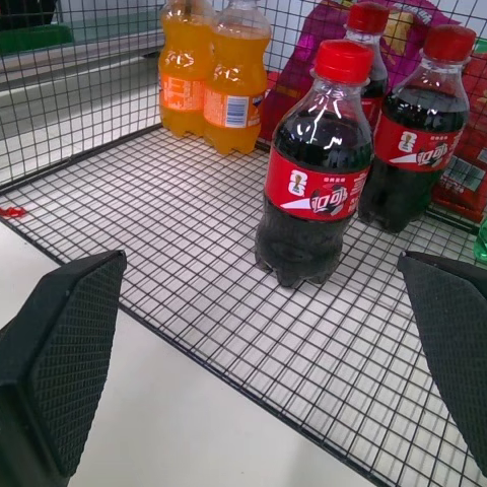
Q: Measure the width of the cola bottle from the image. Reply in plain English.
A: A gripper closing on the cola bottle needs an opening of about 5.8 centimetres.
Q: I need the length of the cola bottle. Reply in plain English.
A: A ruler laid along the cola bottle would read about 15.5 centimetres.
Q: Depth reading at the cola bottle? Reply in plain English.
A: The cola bottle is at a depth of 23.4 centimetres.
